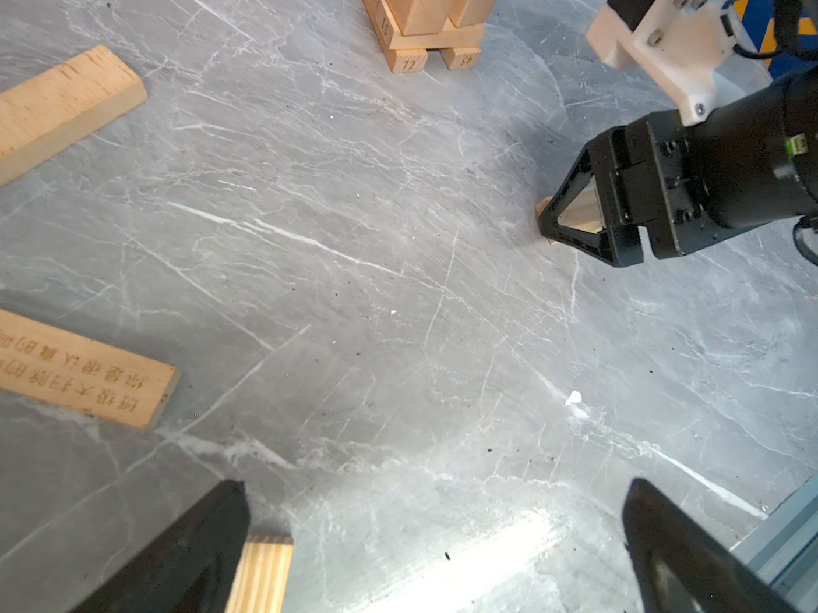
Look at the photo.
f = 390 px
How far must the fingertips go to be at the layered block seen at (259,583)? (Unit: centimetres)
Answer: Around 11.1 cm, I'd say.
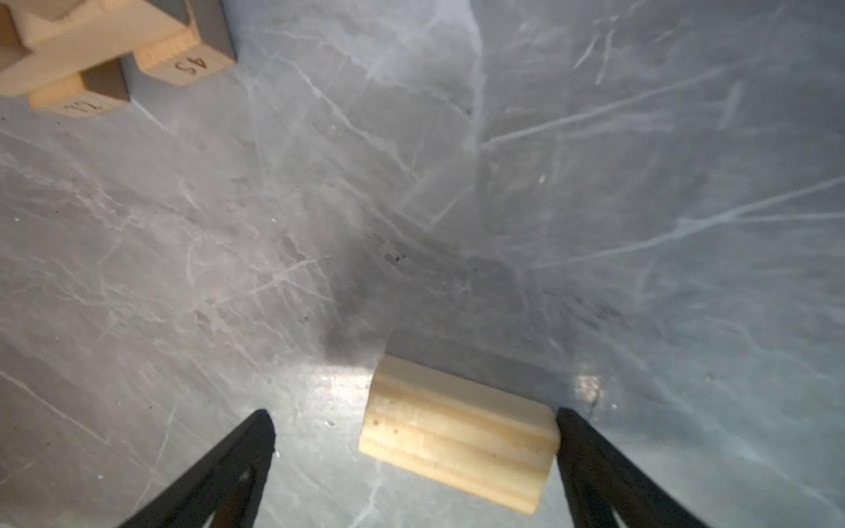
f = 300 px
How far must the fingertips go to be at the grooved slab seen at (457,434)? (Unit: centimetres)
Answer: Around 1.5 cm, I'd say.
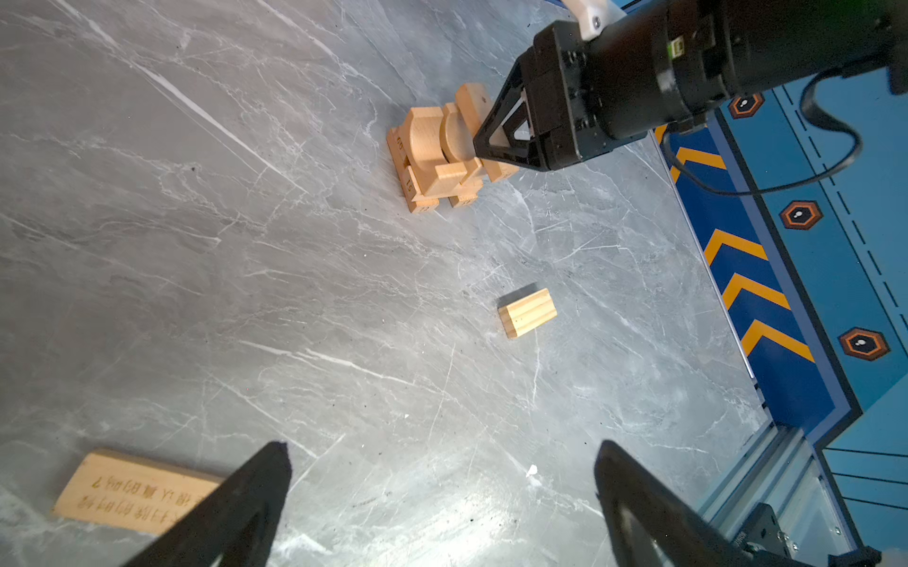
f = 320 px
How far must the fingertips go to be at the printed bar seen at (133,490)? (Unit: centimetres)
Answer: Around 17.4 cm, I'd say.
